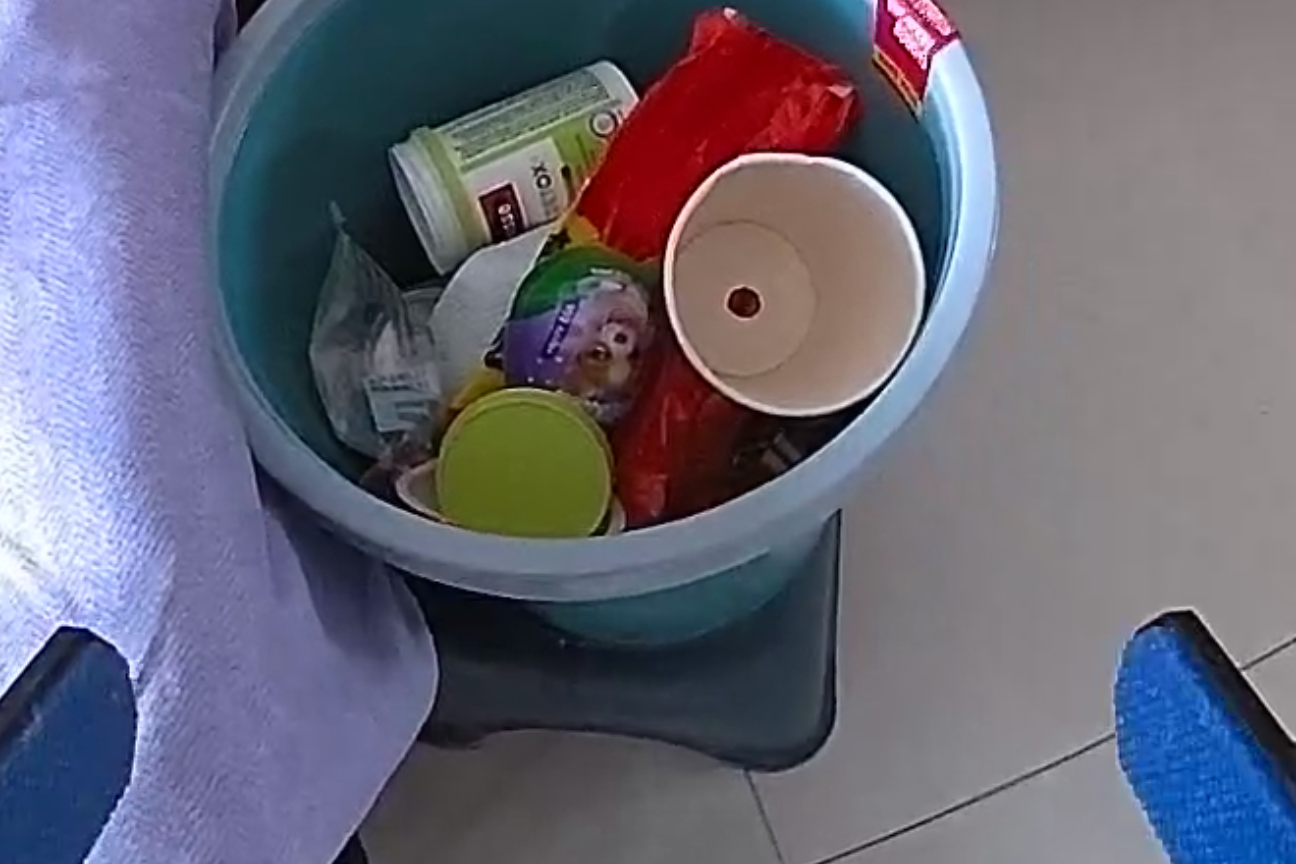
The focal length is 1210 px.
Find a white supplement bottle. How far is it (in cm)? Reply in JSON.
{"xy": [517, 162], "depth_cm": 41.4}
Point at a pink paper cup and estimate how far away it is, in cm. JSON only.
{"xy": [792, 279], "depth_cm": 33.0}
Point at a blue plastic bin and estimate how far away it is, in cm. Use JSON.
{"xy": [379, 42], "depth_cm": 39.2}
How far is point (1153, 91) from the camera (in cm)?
81.6
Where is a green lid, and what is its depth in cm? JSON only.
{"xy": [521, 464], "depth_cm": 36.2}
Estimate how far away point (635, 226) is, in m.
0.388
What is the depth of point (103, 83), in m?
0.275
